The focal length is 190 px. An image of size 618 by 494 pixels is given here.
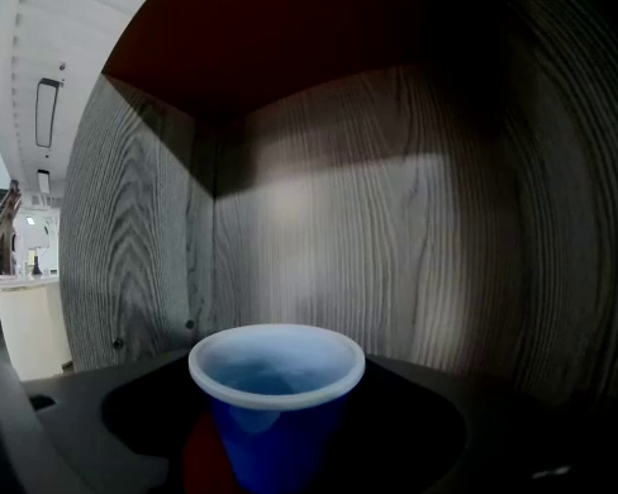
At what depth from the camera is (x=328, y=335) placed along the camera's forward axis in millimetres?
89

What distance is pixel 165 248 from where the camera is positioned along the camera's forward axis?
13.5cm

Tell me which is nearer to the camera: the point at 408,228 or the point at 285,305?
the point at 408,228

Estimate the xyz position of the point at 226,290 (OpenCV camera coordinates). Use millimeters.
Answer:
(-84, 44, 178)

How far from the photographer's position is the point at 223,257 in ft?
0.59

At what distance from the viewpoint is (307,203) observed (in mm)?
148

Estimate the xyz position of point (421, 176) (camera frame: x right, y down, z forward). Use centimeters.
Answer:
(7.4, -4.7, 11.8)

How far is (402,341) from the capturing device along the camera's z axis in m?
0.12

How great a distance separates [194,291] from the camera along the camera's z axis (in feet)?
0.53

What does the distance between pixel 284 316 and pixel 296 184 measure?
0.358 ft

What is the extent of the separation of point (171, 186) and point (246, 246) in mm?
90

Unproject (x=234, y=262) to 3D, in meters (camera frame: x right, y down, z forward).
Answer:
(-0.071, 0.015, 0.175)

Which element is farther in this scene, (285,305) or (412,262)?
(285,305)

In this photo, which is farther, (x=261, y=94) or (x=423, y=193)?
(x=261, y=94)

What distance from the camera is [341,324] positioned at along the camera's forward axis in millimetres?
133

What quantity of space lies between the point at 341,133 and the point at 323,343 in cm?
14.6

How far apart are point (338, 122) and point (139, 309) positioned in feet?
0.71

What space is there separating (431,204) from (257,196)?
0.14m

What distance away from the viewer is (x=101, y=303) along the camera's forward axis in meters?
0.08

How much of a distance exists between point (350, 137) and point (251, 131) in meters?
0.10

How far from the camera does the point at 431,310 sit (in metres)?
0.11
